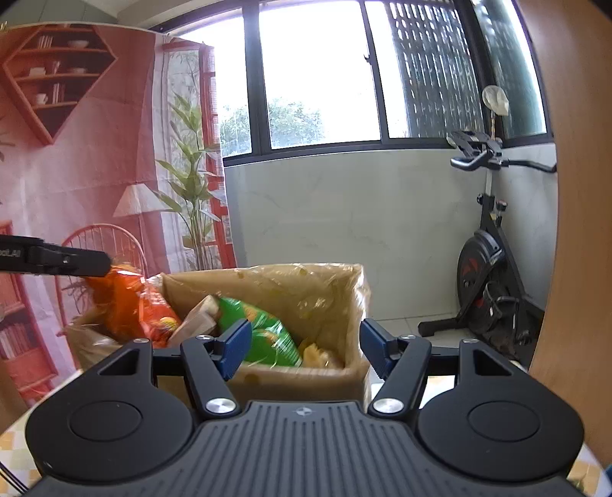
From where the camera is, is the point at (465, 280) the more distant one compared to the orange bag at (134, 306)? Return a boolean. True
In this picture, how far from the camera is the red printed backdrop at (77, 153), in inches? Roughly 29.7 inches.
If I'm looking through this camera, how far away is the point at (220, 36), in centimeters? Approximately 151.8 centimeters.
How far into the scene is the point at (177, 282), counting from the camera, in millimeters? I'd estimate 331 millimeters.
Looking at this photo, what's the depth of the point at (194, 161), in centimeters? About 122.3 centimeters.
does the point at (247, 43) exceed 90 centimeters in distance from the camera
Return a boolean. True
